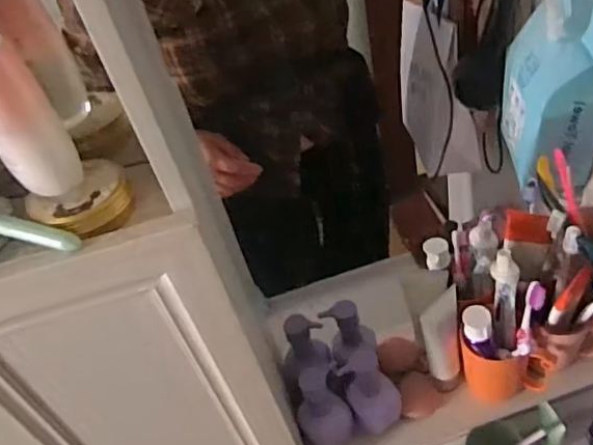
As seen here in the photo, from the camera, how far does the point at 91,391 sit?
53.5cm

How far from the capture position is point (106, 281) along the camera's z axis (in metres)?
0.445

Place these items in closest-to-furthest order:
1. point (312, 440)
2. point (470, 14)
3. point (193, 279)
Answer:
point (193, 279)
point (312, 440)
point (470, 14)

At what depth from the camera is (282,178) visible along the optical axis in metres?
1.017

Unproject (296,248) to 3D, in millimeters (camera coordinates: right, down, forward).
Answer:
(5, 47, 1071)

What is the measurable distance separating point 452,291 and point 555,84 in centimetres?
30.7

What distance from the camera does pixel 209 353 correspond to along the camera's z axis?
512 millimetres

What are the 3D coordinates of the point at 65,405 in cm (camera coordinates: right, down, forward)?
(-18.7, 15.3, 53.5)

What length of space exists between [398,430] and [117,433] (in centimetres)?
34.4

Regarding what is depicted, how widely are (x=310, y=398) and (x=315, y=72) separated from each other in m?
0.496

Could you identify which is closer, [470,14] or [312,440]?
[312,440]

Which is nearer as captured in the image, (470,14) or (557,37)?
(557,37)

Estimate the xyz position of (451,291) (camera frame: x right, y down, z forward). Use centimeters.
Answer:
(17.7, 8.0, 67.4)

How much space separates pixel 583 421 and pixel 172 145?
30.59 inches

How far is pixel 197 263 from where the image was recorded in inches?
17.69

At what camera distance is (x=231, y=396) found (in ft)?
1.818

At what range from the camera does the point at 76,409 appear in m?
0.541

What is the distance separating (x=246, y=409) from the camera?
56.9cm

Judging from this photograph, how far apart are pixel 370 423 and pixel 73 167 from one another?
1.536 feet

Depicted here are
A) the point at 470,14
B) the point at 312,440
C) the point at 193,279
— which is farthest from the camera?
the point at 470,14

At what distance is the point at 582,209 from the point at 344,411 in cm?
44.5

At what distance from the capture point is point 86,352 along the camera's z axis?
50.4 centimetres
